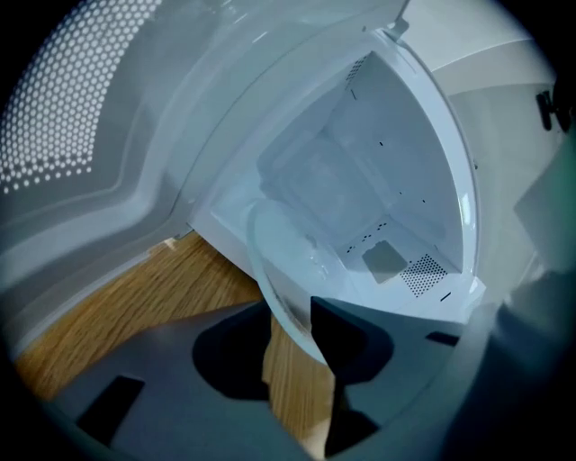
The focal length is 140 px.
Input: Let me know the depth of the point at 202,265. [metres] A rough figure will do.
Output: The camera is 0.11 metres from the point at 202,265.
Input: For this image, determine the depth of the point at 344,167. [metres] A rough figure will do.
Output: Around 0.29 metres.
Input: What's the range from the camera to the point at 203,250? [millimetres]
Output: Estimated at 125 millimetres.
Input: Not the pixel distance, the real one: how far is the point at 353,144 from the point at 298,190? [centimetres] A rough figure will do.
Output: Just about 16 centimetres.
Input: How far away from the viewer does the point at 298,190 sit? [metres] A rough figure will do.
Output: About 0.33 metres.
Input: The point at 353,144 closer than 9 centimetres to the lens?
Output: No.
